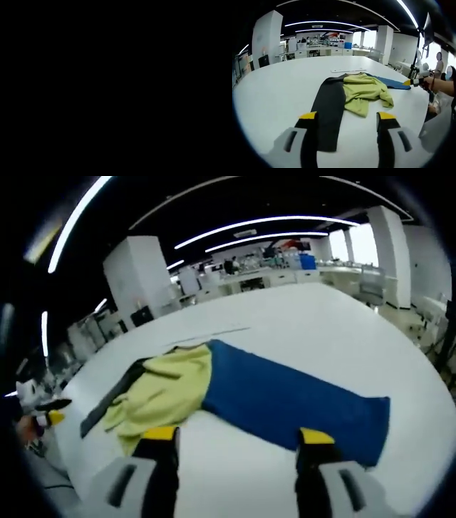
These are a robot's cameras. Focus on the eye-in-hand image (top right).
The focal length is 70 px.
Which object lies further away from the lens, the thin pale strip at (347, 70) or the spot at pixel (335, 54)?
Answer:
The more distant is the spot at pixel (335, 54).
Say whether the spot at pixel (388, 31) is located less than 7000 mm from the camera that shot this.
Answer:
Yep
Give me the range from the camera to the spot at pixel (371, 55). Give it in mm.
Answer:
Looks like 2779 mm.
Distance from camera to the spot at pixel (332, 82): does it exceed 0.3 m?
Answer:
Yep
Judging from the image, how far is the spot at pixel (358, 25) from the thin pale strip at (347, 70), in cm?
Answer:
Straight line: 551.1 cm.
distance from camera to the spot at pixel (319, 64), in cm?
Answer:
Looks like 63.0 cm.
